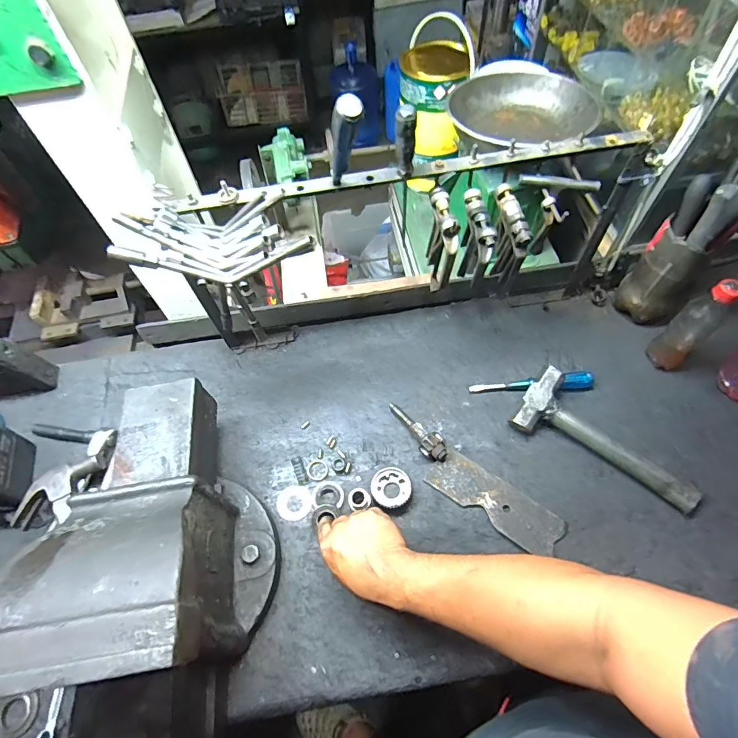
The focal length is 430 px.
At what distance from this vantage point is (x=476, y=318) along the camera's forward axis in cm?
82.6

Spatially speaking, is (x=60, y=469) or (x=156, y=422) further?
(x=60, y=469)

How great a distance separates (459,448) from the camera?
699 mm

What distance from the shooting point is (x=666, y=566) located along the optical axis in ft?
1.938

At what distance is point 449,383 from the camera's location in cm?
76.3

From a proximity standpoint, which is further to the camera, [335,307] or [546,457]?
[335,307]

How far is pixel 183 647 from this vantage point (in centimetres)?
35.8

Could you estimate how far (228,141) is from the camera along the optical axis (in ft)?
7.945

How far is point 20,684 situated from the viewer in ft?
1.097

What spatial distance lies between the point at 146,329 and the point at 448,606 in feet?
2.273

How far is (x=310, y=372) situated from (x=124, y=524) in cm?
40.6

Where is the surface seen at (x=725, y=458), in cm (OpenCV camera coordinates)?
(53.9, 13.5, 65.7)

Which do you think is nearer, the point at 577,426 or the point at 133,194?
the point at 577,426

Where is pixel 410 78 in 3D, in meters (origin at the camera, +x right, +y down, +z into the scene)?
(0.087, -0.606, 0.907)

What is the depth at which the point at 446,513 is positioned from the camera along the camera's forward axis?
646 millimetres

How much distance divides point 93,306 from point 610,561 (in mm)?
1158

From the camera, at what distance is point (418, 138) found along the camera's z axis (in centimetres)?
96.6

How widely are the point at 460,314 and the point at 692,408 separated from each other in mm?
408

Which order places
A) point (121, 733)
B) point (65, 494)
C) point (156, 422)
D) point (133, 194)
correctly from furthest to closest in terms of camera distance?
point (133, 194)
point (65, 494)
point (156, 422)
point (121, 733)

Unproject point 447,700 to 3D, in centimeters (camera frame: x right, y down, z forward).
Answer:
(19.9, 84.2, 110.5)

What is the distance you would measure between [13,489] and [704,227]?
3.594 feet

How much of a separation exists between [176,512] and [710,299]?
741mm

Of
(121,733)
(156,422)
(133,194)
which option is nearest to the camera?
(121,733)
